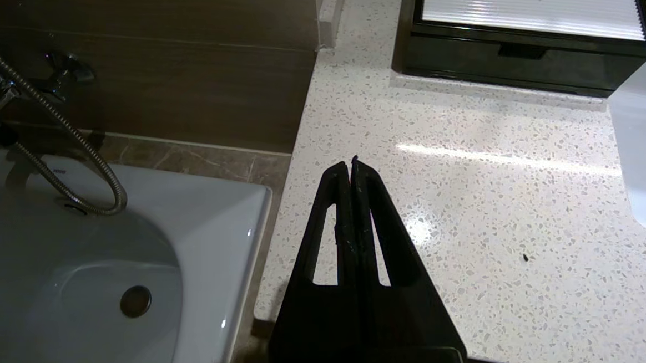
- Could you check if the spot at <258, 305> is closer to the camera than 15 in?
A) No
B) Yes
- B
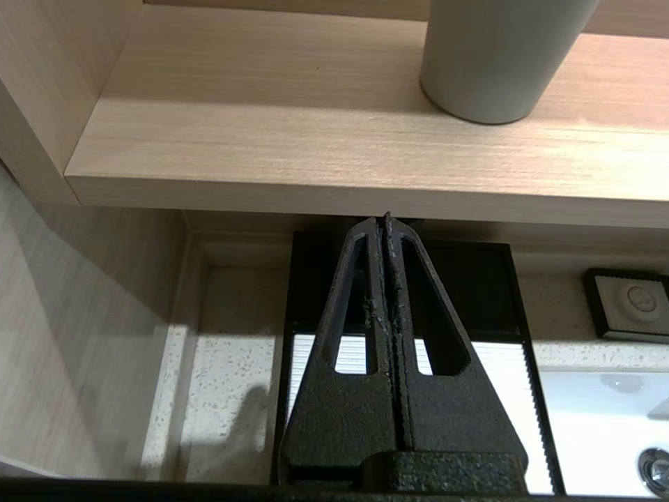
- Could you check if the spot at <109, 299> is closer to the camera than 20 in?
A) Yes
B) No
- A
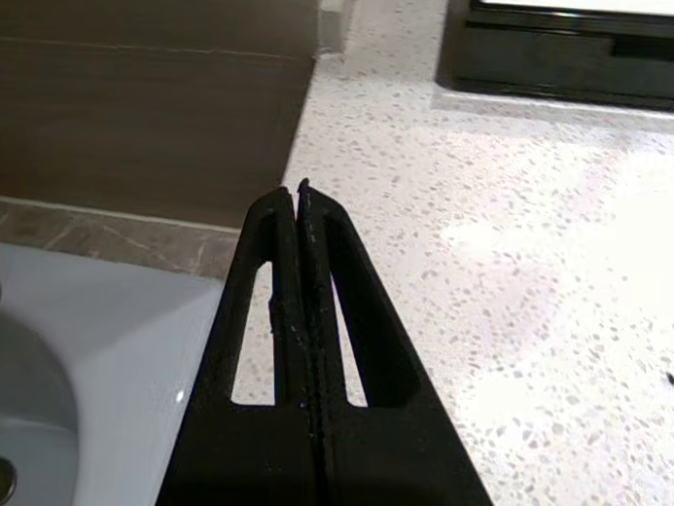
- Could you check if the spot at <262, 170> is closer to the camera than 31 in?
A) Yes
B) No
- A
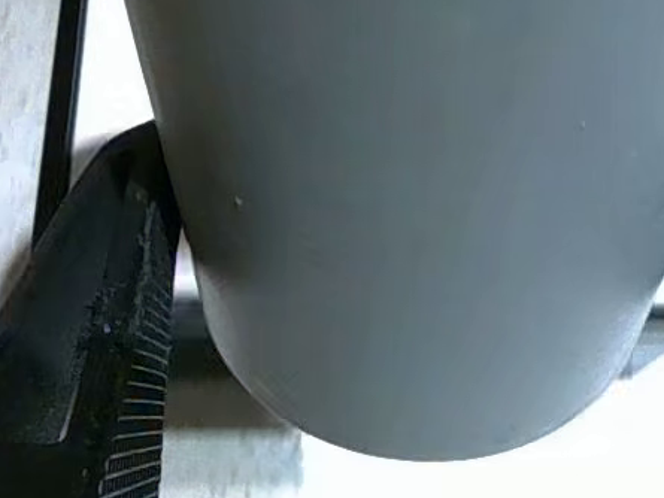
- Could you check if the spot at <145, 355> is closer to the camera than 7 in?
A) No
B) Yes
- B
